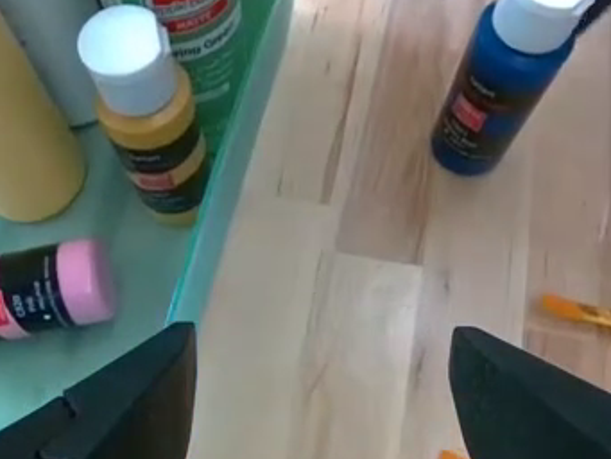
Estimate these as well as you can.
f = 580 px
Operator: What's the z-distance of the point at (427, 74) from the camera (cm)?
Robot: 29.3 cm.
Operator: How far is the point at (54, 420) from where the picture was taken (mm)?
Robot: 67 mm.
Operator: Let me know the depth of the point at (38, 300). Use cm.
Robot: 20.7 cm.
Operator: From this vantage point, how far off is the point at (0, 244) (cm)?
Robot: 25.1 cm.
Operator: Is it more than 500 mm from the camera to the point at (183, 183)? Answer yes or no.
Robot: No.
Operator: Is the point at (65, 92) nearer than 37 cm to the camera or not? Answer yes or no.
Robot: Yes.
